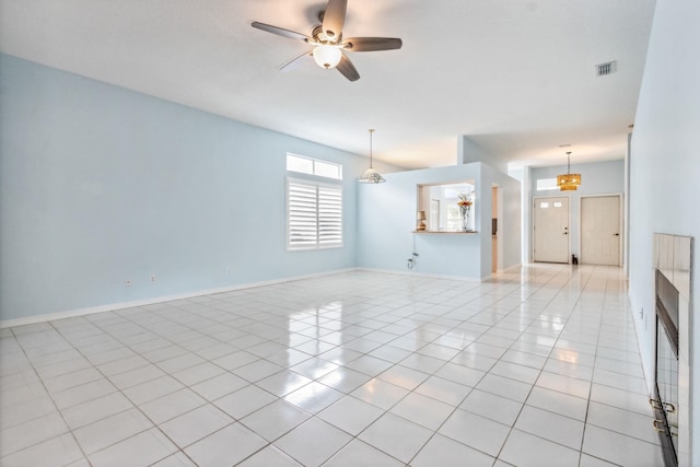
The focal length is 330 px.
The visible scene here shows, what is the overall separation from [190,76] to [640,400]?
5.44 m

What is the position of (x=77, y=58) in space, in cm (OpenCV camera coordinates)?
(-314, -201, 384)

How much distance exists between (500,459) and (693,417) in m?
0.84

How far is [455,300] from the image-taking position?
202 inches

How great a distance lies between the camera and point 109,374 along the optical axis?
260cm

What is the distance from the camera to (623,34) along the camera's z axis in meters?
3.33

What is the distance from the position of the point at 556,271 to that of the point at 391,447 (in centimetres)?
827

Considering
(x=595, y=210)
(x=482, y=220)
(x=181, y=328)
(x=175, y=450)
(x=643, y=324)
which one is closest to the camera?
(x=175, y=450)

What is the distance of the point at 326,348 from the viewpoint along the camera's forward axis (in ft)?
10.2

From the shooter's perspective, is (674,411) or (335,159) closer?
(674,411)

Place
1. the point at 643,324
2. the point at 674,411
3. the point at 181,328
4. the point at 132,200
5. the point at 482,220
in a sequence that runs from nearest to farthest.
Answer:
the point at 674,411 → the point at 643,324 → the point at 181,328 → the point at 132,200 → the point at 482,220

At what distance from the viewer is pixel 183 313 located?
439 centimetres

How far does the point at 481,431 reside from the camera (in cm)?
185

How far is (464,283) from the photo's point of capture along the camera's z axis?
6570 mm

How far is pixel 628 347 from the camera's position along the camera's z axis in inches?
123

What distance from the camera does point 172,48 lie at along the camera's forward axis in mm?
3633

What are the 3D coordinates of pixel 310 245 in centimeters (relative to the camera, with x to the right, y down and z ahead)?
(-89, 27, 740)

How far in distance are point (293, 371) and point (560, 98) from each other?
17.3 ft

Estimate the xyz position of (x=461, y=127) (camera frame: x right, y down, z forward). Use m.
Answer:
(2.13, -2.03, 6.40)

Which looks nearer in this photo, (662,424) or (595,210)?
(662,424)

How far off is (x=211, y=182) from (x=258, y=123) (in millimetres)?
1421

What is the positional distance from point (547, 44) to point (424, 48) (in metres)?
1.27

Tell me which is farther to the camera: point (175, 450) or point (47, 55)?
point (47, 55)
